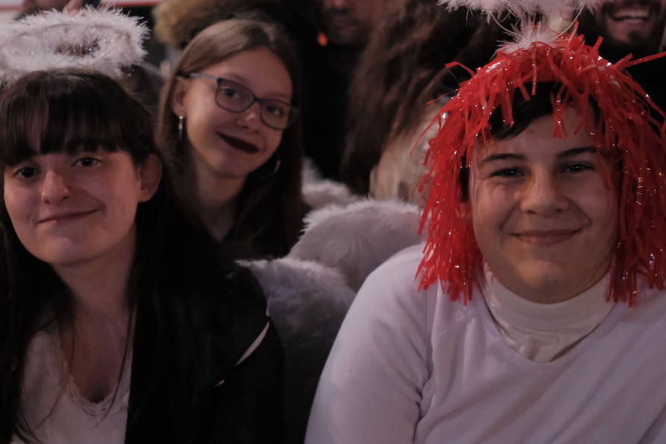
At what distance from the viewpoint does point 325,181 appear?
283cm

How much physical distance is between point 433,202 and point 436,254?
9 centimetres

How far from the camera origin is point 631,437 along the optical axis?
5.21 ft

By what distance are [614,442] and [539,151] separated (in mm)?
538

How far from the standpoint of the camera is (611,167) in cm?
150

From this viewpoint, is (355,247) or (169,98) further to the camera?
(169,98)

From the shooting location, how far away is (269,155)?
8.05ft

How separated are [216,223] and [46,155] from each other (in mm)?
815

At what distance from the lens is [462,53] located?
7.48 feet

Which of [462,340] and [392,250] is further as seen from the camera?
[392,250]

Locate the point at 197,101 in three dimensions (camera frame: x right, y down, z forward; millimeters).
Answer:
(-367, -326, 2434)

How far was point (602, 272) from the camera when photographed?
1580mm

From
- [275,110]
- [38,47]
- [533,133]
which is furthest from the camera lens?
[275,110]

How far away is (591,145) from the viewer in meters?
1.49

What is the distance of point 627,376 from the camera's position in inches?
61.5

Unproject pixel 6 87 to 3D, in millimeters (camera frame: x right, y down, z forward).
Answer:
(-660, -272, 1809)

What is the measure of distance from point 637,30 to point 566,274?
127 cm

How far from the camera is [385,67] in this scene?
8.09 ft

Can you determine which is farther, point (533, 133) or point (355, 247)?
point (355, 247)

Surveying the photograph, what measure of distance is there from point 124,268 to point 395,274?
0.56 m

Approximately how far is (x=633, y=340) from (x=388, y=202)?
2.10ft

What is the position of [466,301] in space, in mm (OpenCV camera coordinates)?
(235, 140, 1587)

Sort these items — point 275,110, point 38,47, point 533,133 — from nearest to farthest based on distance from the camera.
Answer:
point 533,133 → point 38,47 → point 275,110
